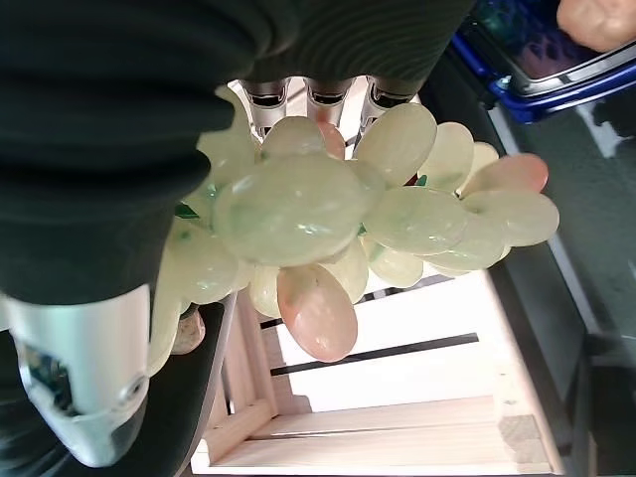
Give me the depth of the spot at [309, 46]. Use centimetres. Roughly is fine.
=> Somewhere near 8 cm.
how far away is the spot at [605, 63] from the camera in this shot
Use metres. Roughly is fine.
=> Maybe 0.24 m.
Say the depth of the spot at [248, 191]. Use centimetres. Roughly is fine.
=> The spot at [248, 191] sits about 7 cm away.
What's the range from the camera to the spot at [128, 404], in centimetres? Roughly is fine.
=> Maybe 7 cm.
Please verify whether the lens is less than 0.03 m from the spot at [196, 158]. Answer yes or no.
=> no
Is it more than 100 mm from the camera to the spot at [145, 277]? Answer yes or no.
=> no
